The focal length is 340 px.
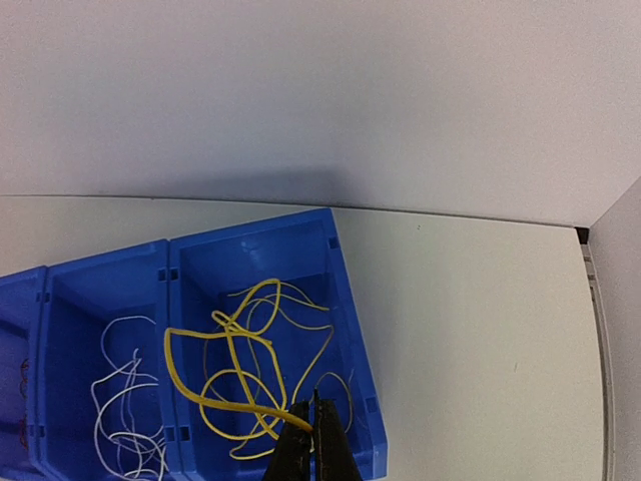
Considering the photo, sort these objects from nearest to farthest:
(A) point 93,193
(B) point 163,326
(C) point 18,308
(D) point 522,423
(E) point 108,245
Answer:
(B) point 163,326
(D) point 522,423
(C) point 18,308
(E) point 108,245
(A) point 93,193

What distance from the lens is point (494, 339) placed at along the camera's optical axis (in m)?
0.35

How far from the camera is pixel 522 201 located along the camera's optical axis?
39.1 centimetres

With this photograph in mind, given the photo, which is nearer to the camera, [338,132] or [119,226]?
[338,132]

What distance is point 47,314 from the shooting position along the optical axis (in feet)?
0.88

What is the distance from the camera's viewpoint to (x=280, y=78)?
0.944 ft

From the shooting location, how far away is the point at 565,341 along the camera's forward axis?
33.5 centimetres

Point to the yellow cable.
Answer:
(225, 351)

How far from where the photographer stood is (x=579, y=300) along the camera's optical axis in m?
0.36

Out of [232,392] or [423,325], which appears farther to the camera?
[423,325]

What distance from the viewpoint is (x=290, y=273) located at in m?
0.38

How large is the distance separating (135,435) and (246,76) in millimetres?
365

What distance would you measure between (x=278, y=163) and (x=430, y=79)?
7.72 inches

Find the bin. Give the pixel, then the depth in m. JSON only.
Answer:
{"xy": [356, 331], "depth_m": 0.253}

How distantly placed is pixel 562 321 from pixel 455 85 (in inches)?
12.35

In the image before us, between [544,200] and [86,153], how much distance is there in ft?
2.04

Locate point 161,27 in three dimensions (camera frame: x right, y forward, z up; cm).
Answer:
(-13.3, 24.2, 18.7)

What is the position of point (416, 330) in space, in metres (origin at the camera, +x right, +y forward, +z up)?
(0.113, 0.360, -0.098)

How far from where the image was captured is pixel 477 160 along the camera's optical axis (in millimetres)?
344
